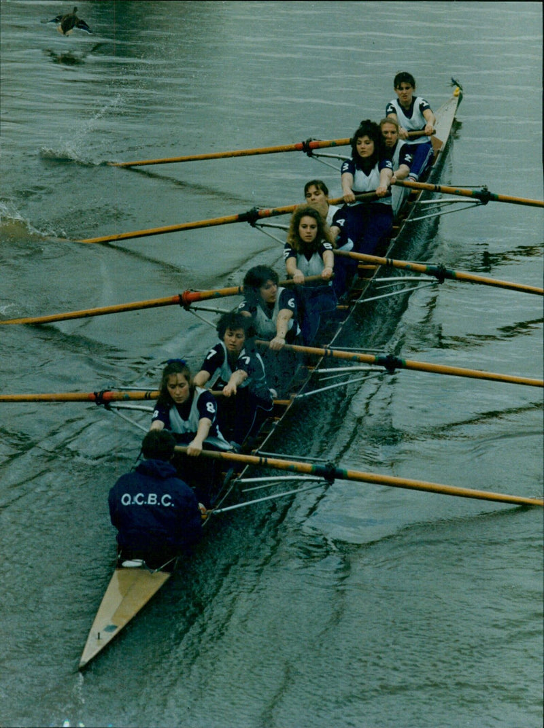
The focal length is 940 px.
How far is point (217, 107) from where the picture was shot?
73.0 feet

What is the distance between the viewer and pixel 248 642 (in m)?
6.83

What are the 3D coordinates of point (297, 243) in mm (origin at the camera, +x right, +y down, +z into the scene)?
(270, -1275, 10008)

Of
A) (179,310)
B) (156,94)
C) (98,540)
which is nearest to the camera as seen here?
(98,540)

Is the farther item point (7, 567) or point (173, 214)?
point (173, 214)

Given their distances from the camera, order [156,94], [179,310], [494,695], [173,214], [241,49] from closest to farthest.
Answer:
[494,695]
[179,310]
[173,214]
[156,94]
[241,49]

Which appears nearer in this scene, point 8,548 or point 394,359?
point 8,548

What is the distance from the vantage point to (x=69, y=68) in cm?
2497

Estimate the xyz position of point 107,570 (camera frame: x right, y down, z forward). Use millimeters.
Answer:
(-1279, 1610, 7359)

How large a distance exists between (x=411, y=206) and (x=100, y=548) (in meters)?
8.24

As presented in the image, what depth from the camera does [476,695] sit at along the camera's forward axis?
654cm

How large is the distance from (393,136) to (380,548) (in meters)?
5.98

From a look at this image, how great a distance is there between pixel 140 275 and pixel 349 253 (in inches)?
149

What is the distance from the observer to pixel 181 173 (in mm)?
17734

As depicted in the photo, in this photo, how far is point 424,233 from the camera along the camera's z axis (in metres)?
14.7

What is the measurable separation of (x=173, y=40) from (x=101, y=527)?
79.3ft

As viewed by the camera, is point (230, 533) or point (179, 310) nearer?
point (230, 533)

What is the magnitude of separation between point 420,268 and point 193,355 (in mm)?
2778

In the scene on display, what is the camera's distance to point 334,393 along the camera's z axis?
33.6 ft

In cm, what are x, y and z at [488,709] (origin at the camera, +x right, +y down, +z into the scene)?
(147, 235, 643)

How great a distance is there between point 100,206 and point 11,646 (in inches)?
396

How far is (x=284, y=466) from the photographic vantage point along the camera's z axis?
7.57m

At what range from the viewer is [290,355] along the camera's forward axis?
9203mm
